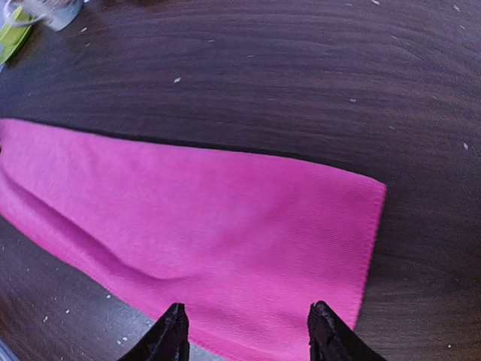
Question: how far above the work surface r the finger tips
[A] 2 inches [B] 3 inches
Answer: B

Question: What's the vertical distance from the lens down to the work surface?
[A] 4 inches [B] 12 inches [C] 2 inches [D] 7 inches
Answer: D

